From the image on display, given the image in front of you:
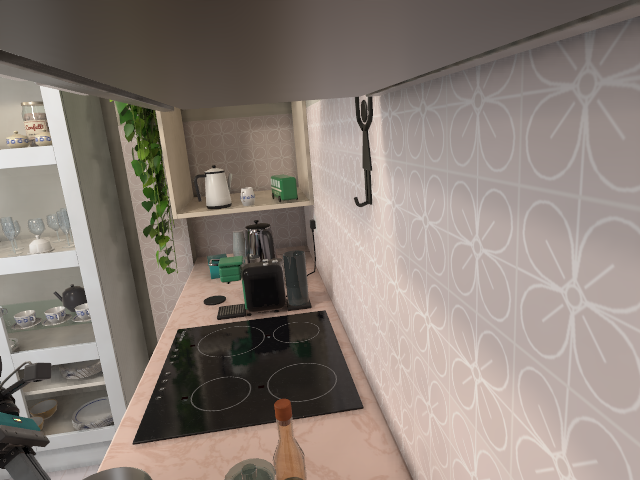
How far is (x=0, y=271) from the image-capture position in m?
1.937

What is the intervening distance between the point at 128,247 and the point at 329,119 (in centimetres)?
163.5

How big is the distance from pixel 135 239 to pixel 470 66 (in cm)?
235.4

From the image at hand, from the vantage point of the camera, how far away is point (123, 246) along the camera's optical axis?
2.390 meters

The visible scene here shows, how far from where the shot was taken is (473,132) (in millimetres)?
455

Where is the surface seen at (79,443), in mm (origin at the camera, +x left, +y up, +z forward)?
(1173, -993, 2173)

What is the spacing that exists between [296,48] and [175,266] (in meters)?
2.232

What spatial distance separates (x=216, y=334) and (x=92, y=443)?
4.186 feet

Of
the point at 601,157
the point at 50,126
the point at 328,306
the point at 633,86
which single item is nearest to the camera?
the point at 633,86

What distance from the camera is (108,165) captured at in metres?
2.295

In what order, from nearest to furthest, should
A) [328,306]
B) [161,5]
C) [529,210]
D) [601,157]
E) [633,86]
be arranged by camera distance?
[161,5] → [633,86] → [601,157] → [529,210] → [328,306]

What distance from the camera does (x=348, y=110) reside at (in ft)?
3.421

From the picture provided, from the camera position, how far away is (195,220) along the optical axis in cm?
242.6

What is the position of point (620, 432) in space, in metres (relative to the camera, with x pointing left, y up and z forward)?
(-0.202, -0.129, 0.299)

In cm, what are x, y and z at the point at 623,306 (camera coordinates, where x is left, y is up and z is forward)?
(-19.4, -4.2, 28.4)

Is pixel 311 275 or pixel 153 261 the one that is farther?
pixel 153 261

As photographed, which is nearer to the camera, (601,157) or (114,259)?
(601,157)

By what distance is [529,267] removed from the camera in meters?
0.383

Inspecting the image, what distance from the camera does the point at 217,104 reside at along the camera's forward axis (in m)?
0.628

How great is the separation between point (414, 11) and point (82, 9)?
126 mm

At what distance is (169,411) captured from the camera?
1.077m

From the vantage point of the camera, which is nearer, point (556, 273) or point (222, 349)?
point (556, 273)

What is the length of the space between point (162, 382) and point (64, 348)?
1140mm
